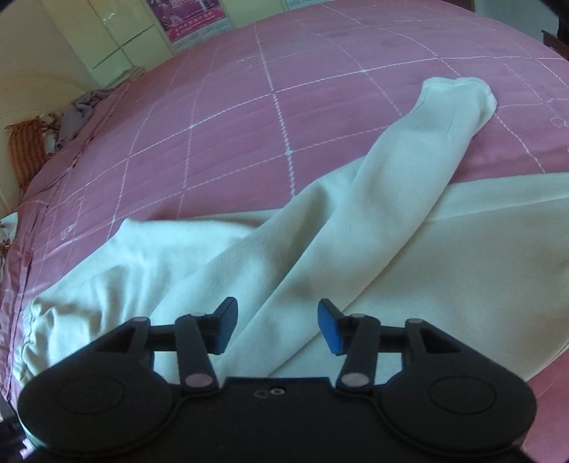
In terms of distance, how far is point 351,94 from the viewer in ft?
1.04

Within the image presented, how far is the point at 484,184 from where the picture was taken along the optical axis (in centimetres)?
18.4

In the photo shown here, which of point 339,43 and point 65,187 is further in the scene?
point 65,187

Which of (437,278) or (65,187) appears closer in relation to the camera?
(437,278)

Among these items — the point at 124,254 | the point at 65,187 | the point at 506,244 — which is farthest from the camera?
the point at 65,187

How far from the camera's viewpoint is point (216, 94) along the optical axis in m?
0.44

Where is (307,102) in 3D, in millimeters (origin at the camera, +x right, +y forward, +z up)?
(39, 337, 197)

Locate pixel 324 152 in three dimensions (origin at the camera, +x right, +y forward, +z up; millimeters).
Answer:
(50, 283, 101)

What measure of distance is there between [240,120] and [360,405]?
393mm

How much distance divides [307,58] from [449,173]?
36.8 centimetres

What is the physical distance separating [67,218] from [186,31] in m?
1.42

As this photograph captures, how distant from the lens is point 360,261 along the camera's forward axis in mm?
176

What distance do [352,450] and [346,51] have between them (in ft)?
1.74

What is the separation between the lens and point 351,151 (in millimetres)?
271

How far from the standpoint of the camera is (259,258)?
195 millimetres

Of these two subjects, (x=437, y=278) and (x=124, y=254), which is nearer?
(x=437, y=278)

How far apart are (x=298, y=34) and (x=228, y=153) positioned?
1.578ft

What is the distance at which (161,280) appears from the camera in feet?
0.83

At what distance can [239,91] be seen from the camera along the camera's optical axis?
1.360 feet

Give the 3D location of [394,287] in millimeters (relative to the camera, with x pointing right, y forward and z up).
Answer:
(81, 175, -32)

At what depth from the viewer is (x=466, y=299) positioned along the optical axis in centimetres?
15.1

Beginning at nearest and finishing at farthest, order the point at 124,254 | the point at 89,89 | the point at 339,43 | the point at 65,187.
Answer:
the point at 124,254, the point at 339,43, the point at 65,187, the point at 89,89

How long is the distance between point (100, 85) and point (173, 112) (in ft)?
5.06
